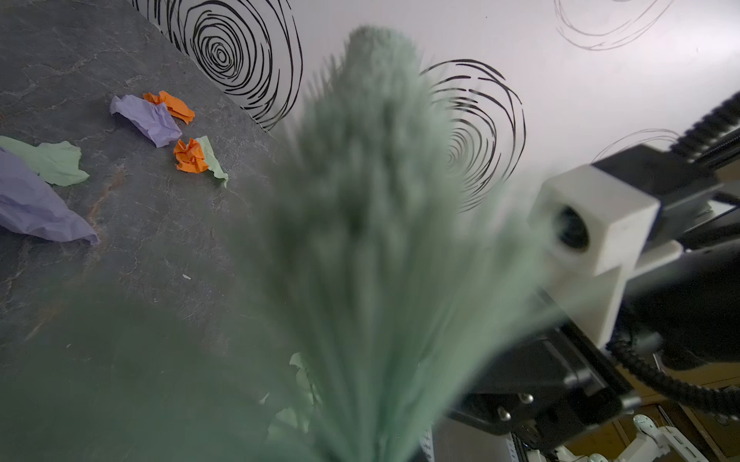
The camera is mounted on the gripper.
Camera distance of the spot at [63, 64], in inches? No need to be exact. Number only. 12
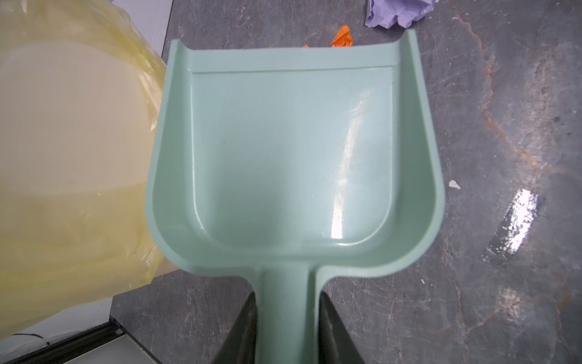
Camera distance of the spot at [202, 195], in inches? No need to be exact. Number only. 5
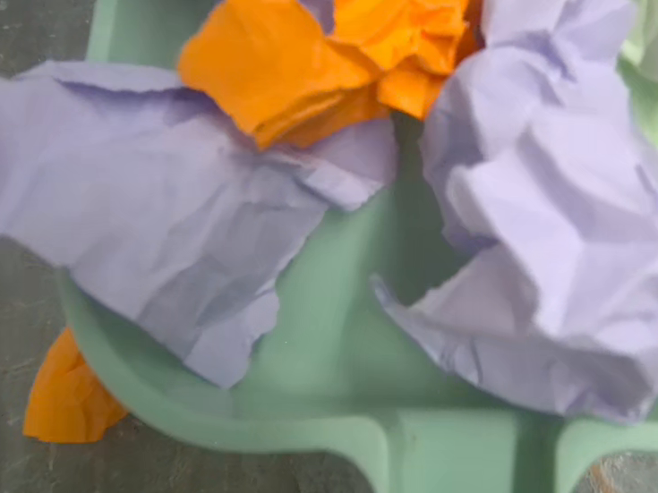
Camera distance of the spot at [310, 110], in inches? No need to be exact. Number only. 4
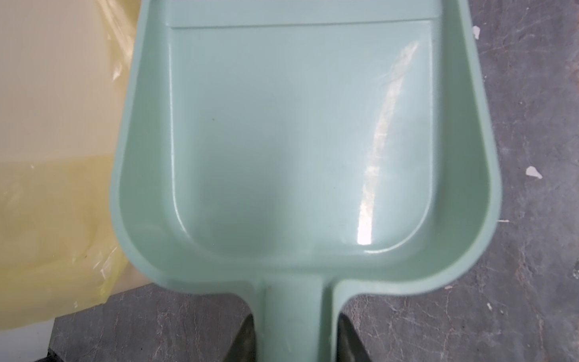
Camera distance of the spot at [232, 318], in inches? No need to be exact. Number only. 12
